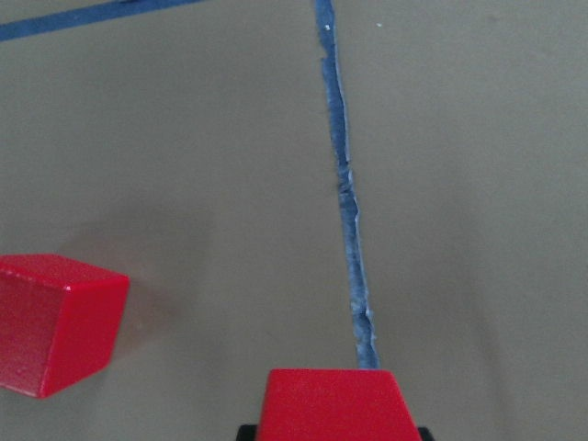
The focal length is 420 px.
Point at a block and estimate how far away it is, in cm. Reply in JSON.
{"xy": [62, 303], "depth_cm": 17.3}
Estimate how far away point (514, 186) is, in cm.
20.1
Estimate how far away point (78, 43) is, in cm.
23.4
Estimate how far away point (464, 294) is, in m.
0.202
